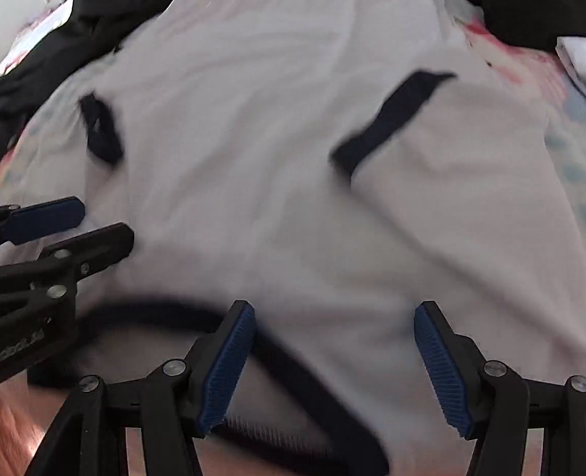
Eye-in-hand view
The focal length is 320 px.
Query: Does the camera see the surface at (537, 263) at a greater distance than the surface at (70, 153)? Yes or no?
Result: no
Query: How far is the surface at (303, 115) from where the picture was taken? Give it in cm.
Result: 16.6
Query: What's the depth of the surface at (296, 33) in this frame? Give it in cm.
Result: 23.3
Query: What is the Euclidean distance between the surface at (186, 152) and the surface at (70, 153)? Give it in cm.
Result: 12.7
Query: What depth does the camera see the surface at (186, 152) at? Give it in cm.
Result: 16.8
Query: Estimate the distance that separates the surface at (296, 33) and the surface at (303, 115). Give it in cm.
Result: 12.9
